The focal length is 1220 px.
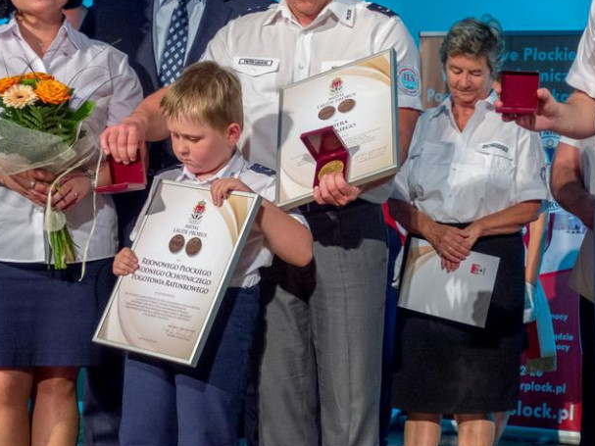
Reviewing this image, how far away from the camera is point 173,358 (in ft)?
8.98

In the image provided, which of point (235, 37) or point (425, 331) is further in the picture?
point (425, 331)

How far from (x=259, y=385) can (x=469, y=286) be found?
1146mm

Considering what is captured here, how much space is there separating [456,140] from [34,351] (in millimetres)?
1710

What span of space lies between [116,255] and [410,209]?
53.6 inches

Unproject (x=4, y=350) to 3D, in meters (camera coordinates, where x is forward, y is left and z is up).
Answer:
(3.01, 0.71, -0.31)

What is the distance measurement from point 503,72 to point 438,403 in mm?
1710

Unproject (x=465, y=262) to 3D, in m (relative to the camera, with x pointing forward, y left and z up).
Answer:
(3.99, -0.55, -0.13)

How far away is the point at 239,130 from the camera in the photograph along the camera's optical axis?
9.41 ft

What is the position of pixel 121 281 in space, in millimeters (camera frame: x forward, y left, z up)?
(2860, 411, -137)

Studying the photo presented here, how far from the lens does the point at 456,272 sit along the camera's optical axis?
13.1 feet

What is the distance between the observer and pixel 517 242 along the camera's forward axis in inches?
161

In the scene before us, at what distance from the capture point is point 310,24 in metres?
3.06

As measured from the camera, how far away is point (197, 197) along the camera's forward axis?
279 centimetres

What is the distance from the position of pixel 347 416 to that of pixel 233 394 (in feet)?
1.01

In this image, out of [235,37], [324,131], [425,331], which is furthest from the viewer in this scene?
[425,331]

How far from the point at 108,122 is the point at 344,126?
73 cm

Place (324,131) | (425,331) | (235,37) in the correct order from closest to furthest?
(324,131)
(235,37)
(425,331)

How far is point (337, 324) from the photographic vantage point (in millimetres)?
2972

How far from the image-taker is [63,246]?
2.99 meters

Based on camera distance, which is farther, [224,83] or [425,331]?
[425,331]

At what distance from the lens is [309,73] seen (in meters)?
3.05

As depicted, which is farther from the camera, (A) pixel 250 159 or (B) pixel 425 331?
(B) pixel 425 331
